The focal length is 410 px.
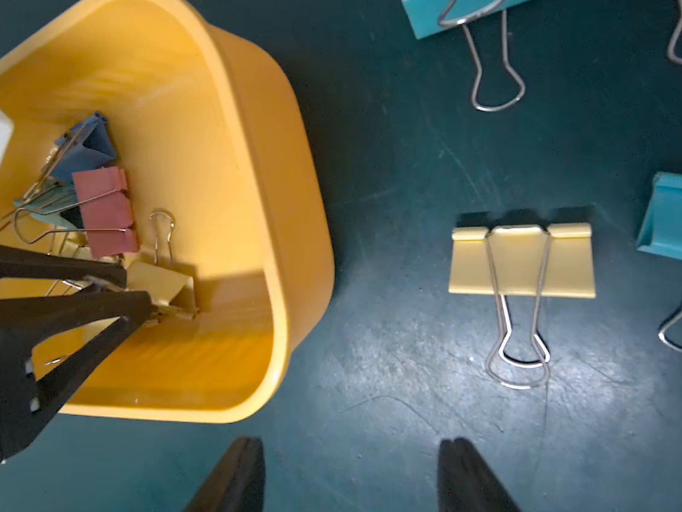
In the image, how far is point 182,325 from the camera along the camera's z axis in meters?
0.254

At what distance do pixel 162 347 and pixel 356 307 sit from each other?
12.2 centimetres

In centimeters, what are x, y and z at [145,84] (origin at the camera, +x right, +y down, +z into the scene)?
(-11.1, -9.1, 22.7)

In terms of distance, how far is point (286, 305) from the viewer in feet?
0.491

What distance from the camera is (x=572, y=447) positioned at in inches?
7.09

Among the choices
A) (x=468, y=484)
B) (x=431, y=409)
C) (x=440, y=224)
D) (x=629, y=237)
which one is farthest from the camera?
(x=431, y=409)

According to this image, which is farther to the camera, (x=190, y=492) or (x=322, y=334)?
(x=190, y=492)

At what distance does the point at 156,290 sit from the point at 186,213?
48mm

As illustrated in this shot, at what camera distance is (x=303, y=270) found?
16.3 cm

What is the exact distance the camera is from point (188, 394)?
18.8 cm

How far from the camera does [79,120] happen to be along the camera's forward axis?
0.254 m

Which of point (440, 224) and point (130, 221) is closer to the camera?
point (440, 224)

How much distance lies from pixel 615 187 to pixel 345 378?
149 mm

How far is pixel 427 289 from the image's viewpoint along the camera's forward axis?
0.629 ft

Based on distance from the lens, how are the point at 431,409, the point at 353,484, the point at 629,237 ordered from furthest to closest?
the point at 353,484 → the point at 431,409 → the point at 629,237

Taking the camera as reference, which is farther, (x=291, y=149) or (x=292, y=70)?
(x=292, y=70)

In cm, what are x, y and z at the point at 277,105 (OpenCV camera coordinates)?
(-2.6, -5.7, 16.1)

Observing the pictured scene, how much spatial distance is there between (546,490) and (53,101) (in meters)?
0.314

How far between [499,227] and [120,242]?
216mm

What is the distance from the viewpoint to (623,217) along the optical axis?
0.152 metres

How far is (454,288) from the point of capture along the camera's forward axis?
0.168 meters

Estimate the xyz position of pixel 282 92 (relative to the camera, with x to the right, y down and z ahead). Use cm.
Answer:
(-2.4, -6.4, 16.9)

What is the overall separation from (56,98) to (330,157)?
160mm
